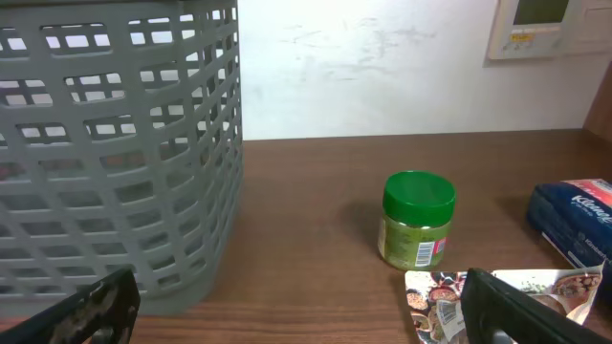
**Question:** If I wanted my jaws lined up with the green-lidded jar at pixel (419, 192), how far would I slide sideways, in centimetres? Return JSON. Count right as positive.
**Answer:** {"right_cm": 10.6}

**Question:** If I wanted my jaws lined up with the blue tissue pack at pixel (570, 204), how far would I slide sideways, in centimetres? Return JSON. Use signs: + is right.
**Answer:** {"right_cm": 27.0}

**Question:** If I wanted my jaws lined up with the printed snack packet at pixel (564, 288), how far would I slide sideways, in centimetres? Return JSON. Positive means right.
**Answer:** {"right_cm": 19.1}

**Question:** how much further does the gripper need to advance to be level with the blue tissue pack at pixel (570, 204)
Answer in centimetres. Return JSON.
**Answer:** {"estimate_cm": 20.0}

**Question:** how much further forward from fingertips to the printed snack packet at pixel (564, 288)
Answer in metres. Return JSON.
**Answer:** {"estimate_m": 0.099}

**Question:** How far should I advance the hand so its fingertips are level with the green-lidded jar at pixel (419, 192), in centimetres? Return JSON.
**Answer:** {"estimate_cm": 18.1}

